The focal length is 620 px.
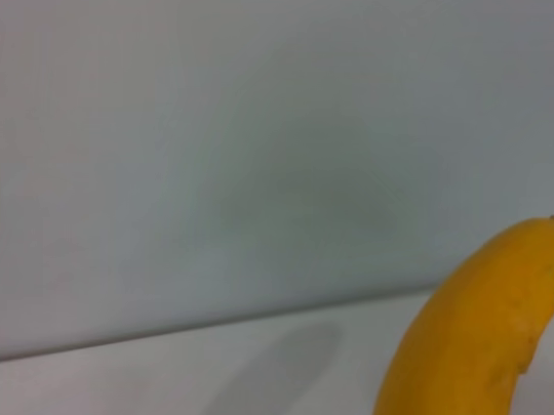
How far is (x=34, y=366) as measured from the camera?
384 millimetres

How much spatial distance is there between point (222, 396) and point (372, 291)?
0.544 feet

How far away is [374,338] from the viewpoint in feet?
1.531

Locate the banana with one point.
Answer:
(472,355)

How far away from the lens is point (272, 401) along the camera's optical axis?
0.408 meters

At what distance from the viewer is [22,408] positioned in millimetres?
364

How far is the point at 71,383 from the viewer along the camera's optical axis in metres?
0.381

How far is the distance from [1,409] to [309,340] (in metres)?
0.202

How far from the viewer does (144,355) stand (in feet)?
1.334

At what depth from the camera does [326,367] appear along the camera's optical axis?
0.437m

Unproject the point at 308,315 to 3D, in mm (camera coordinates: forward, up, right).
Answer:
(465, -81, 23)

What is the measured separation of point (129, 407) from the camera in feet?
1.246

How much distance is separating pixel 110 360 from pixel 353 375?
0.544 ft

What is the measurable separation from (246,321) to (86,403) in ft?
0.402

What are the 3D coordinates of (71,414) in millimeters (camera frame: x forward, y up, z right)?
(368, -122, -120)
